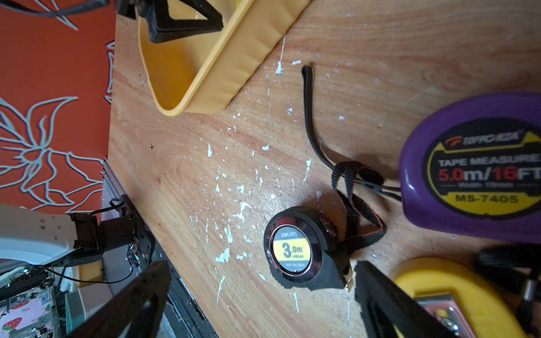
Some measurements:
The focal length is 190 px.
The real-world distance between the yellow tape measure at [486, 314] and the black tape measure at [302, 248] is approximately 10 centimetres.
